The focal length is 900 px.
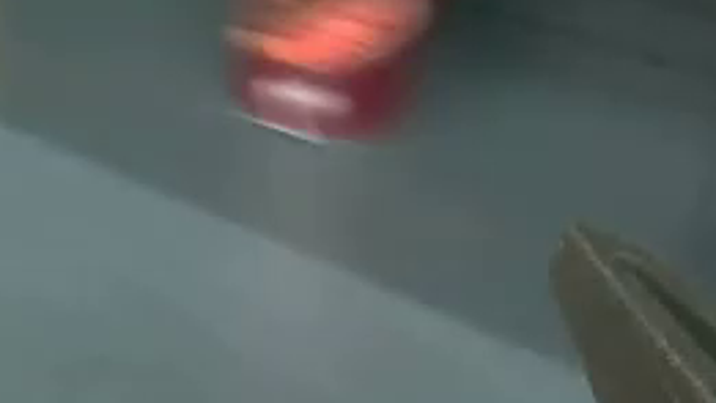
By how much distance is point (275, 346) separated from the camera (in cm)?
29.7

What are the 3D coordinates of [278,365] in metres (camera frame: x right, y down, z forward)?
(-0.026, 0.053, 0.291)

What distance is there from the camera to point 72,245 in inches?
12.11

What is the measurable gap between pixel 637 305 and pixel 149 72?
30.8cm

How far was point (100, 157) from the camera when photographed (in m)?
0.34

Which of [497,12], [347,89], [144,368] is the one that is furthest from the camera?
[497,12]

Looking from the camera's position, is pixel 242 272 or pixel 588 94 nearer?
pixel 242 272

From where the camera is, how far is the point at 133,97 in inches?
14.62

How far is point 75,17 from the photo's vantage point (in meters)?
0.41

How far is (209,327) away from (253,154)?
8.7 cm

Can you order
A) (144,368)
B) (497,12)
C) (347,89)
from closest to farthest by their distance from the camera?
1. (144,368)
2. (347,89)
3. (497,12)

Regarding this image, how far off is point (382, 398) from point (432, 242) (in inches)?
3.01

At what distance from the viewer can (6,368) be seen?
0.874 ft

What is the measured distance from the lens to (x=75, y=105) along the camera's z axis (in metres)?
0.36

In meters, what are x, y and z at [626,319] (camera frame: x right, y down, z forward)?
(0.030, 0.014, 0.111)

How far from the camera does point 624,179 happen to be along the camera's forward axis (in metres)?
0.39

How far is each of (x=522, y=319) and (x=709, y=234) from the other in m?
0.09

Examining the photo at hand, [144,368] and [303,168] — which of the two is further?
[303,168]

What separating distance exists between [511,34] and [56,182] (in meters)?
0.23

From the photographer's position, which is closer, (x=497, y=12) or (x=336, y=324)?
(x=336, y=324)

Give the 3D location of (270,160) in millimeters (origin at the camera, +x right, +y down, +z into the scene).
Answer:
(-35, -16, 358)

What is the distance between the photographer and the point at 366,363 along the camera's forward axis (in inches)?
11.79

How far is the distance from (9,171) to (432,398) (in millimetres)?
175
